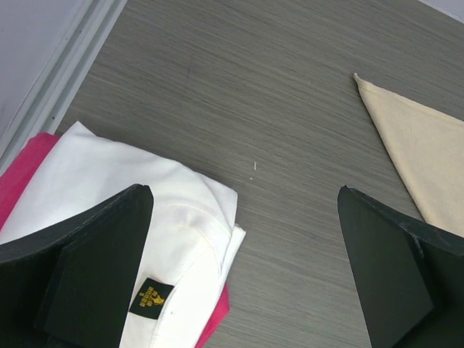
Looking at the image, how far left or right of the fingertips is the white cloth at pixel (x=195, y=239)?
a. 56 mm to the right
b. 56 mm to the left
b.
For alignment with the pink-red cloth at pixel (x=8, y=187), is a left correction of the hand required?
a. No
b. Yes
b.
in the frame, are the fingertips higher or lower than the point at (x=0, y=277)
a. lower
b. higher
b.
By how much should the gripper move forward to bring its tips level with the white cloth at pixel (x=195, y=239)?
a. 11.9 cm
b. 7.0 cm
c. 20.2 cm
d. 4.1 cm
b.
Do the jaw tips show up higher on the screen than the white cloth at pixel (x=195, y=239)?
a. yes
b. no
a.
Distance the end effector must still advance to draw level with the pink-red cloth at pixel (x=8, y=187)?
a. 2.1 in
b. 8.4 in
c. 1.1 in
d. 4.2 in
d.
